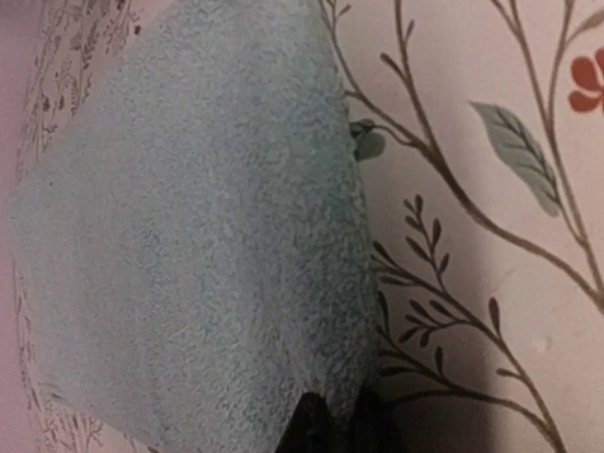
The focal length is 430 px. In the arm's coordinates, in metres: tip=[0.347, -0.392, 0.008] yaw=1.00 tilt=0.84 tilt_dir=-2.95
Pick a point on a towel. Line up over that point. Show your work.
Towel: at (188, 225)
Where the gripper would land: (355, 403)
Gap right in the image ≈ -0.068 m
Gap up in the image ≈ 0.045 m
Image right, in the arm's axes = (cos(yaw), sin(yaw)) = (cos(1.00), sin(1.00)) = (0.540, 0.841)
Image up, in the arm's axes = (-sin(yaw), cos(yaw)) = (-0.841, 0.540)
Move = gap right × image right + gap up × image up = -0.068 × (0.540, 0.841) + 0.045 × (-0.841, 0.540) = (-0.075, -0.033) m
Target = tip + move = (0.347, -0.392) + (-0.075, -0.033) = (0.272, -0.425) m
Length of the move = √((-0.075)² + (-0.033)²) = 0.082 m
Already lined up (within 0.02 m)? 0.082 ≥ 0.02, so no
